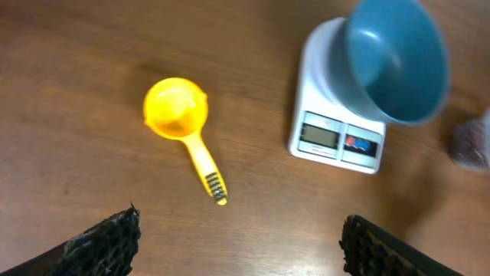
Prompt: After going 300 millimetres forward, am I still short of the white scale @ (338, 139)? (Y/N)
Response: N

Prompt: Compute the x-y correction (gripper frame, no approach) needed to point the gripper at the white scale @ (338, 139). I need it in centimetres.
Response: Go 13.2 centimetres right and 8.4 centimetres down.

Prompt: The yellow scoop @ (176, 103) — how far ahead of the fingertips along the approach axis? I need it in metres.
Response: About 0.199 metres, forward only.

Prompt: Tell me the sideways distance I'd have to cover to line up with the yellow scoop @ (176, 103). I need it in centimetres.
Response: Best guess: 7.8 centimetres left.

